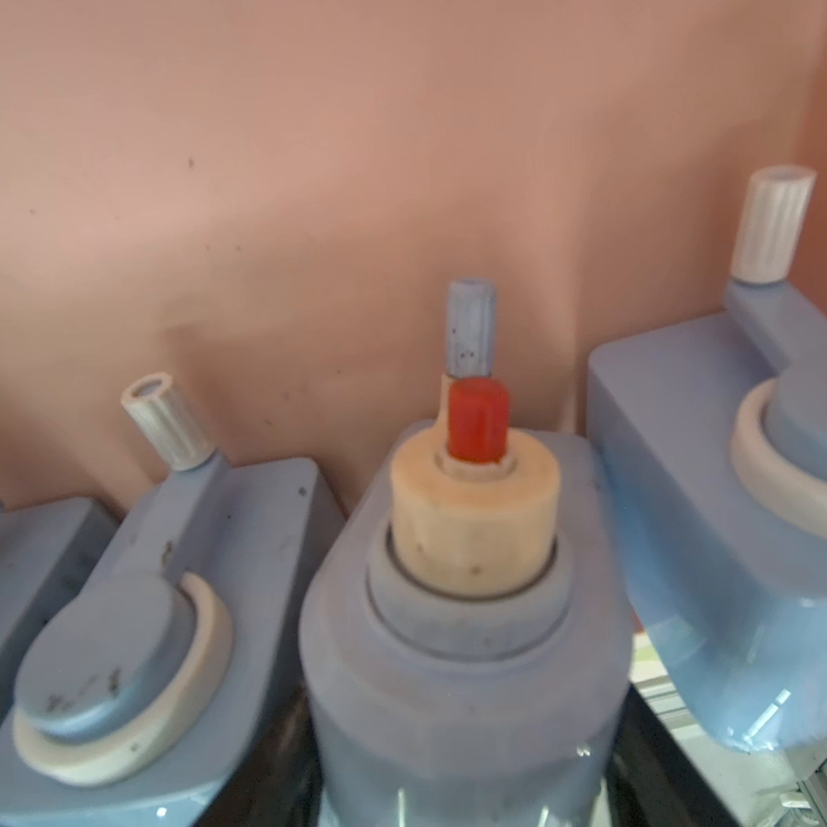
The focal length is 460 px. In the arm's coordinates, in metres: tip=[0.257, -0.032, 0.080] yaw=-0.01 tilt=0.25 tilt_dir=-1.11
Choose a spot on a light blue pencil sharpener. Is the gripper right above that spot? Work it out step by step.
Light blue pencil sharpener: at (159, 673)
Going straight down, the gripper lands at: (442, 459)
Offset right in the image ≈ -0.055 m
Offset up in the image ≈ 0.016 m, after correcting for the viewing angle (in raw pixels, the point is below the landing spot)
Image right, in the arm's axes = (cos(yaw), sin(yaw)) = (cos(-0.01), sin(-0.01)) = (1.000, -0.010)
Image up, in the arm's axes = (-sin(yaw), cos(yaw)) = (0.010, 1.000)
Move = offset right × image right + offset up × image up = -0.055 × (1.000, -0.010) + 0.016 × (0.010, 1.000) = (-0.055, 0.017) m
New position = tip + move = (0.257, -0.032) + (-0.055, 0.017) = (0.202, -0.015) m
Length of the move = √((-0.055)² + 0.017²) = 0.058 m
Lined up (within 0.02 m)? 0.058 ≥ 0.02, so no
